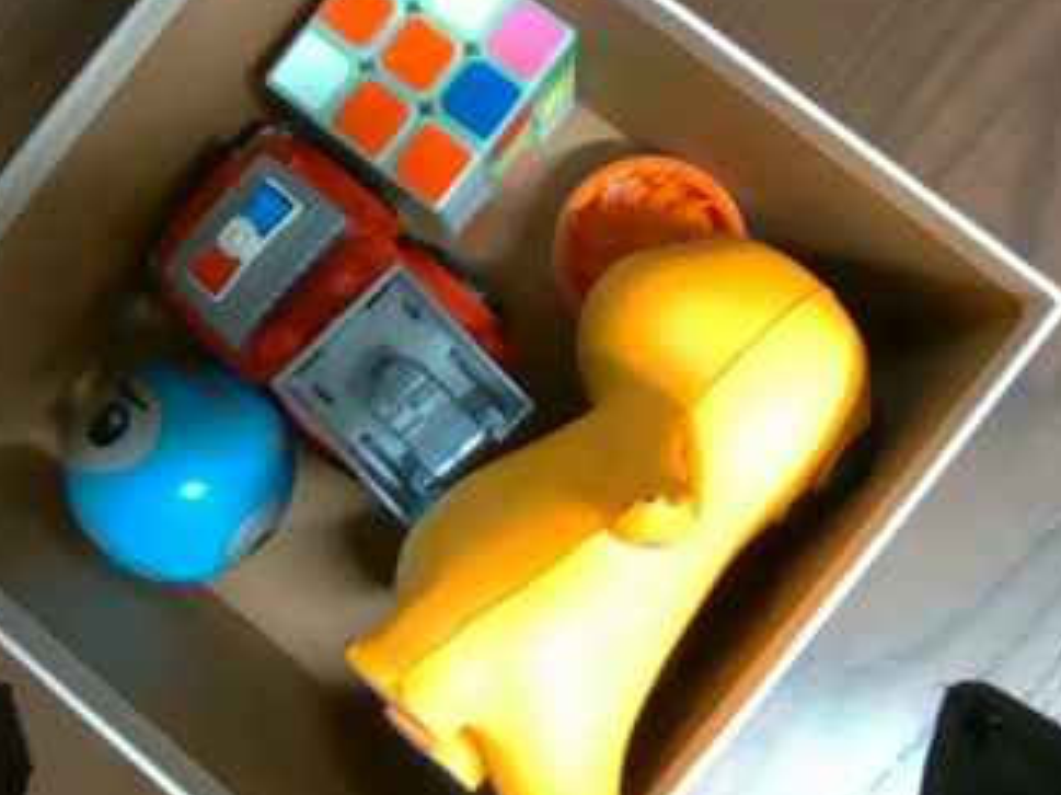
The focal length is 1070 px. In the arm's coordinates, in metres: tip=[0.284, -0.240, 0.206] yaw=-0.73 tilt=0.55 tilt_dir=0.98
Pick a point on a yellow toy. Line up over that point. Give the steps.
Yellow toy: at (569, 550)
Where the gripper would land: (502, 587)
Error right in the image ≈ 0.012 m
Error up in the image ≈ 0.007 m
Image right, in the arm's axes = (cos(yaw), sin(yaw)) = (cos(-0.73), sin(-0.73)) = (0.745, -0.667)
Image up, in the arm's axes = (-sin(yaw), cos(yaw)) = (0.667, 0.745)
Move = error right * image right + error up * image up = 0.012 * (0.745, -0.667) + 0.007 * (0.667, 0.745) = (0.014, -0.003) m
Target = tip + move = (0.284, -0.240) + (0.014, -0.003) = (0.298, -0.243) m
Length of the move = sqrt(0.014^2 + (-0.003)^2) = 0.014 m
Already lined up (within 0.02 m)? 0.014 < 0.02, so yes
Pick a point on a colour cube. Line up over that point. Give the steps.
Colour cube: at (425, 67)
Where the gripper would land: (502, 587)
Error right in the image ≈ -0.022 m
Error up in the image ≈ 0.119 m
Image right, in the arm's axes = (cos(yaw), sin(yaw)) = (cos(-0.73), sin(-0.73)) = (0.745, -0.667)
Image up, in the arm's axes = (-sin(yaw), cos(yaw)) = (0.667, 0.745)
Move = error right * image right + error up * image up = -0.022 * (0.745, -0.667) + 0.119 * (0.667, 0.745) = (0.063, 0.103) m
Target = tip + move = (0.284, -0.240) + (0.063, 0.103) = (0.347, -0.137) m
Length of the move = sqrt(0.063^2 + 0.103^2) = 0.121 m
Already lined up (within 0.02 m)? 0.121 >= 0.02, so no
